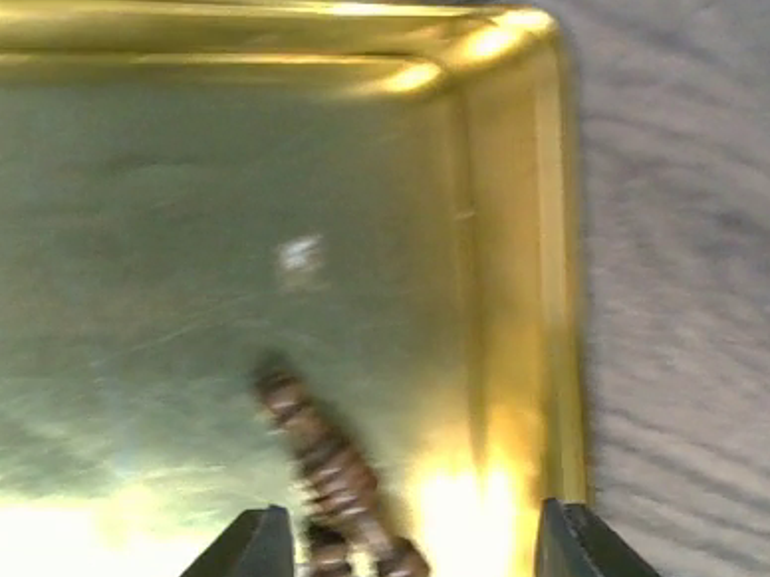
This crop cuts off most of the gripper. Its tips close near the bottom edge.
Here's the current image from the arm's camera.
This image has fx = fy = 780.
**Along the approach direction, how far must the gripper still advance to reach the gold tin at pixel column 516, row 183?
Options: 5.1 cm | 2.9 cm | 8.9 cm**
8.9 cm

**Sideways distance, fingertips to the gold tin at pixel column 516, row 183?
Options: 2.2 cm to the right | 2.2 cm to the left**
2.2 cm to the right

